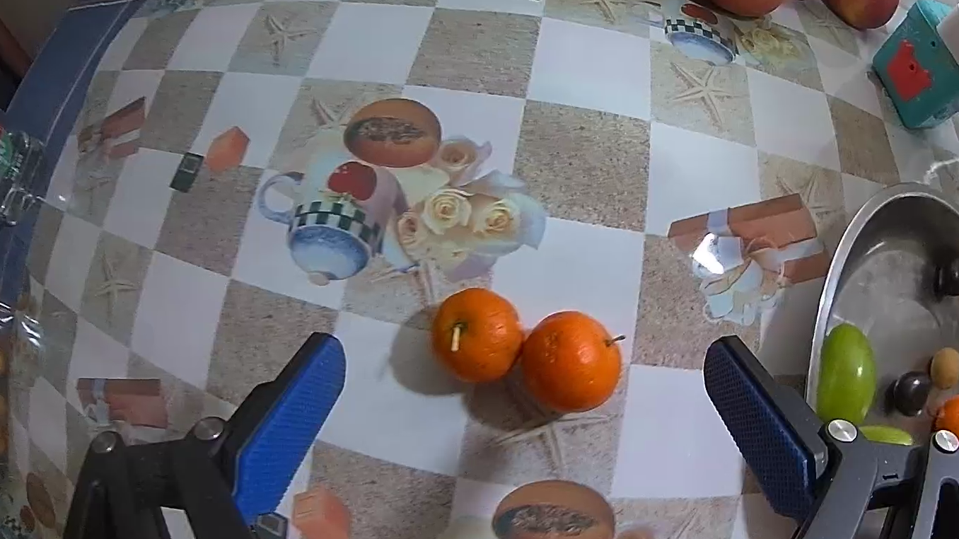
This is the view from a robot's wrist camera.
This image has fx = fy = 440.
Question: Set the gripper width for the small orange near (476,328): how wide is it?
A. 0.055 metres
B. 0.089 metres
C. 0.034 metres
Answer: C

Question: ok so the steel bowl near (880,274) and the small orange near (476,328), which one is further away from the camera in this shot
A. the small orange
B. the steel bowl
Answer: B

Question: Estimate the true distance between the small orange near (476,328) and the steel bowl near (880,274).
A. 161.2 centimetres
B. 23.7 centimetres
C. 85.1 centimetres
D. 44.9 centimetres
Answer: B

